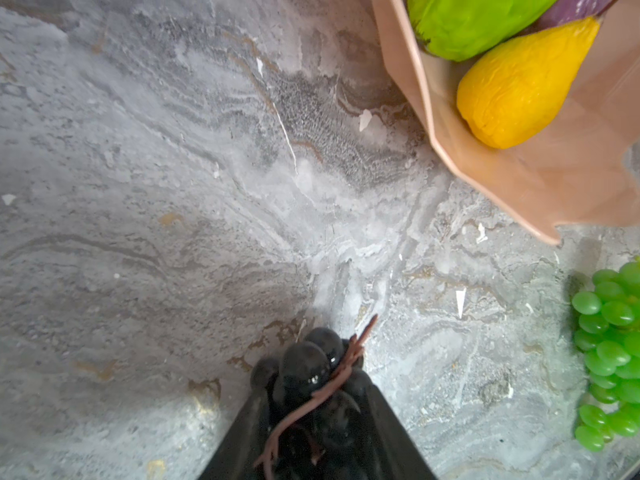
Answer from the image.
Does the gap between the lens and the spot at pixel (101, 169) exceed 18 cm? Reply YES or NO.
NO
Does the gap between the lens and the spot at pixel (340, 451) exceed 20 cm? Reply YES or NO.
NO
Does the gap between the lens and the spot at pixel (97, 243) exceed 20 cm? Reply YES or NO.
NO
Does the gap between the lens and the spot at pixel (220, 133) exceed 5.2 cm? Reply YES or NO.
YES
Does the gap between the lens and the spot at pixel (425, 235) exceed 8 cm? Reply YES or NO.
YES
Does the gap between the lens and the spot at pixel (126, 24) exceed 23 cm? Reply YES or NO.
NO
